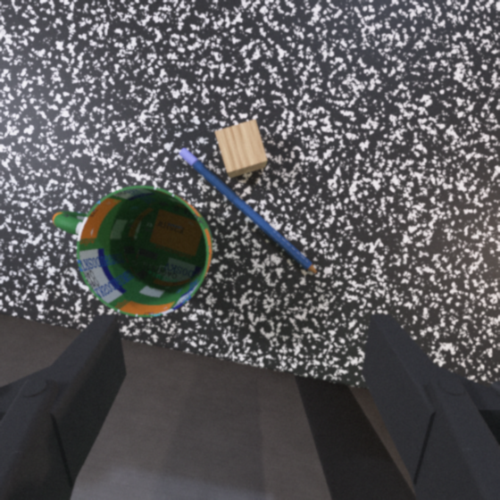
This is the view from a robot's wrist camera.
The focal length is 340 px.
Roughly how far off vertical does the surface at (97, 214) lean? 2 deg
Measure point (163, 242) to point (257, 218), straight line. 3 inches
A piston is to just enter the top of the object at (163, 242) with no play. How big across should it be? 3 inches
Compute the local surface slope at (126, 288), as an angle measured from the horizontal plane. 86 deg
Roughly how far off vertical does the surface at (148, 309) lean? 2 deg
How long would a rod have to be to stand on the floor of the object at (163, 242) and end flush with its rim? 3 inches
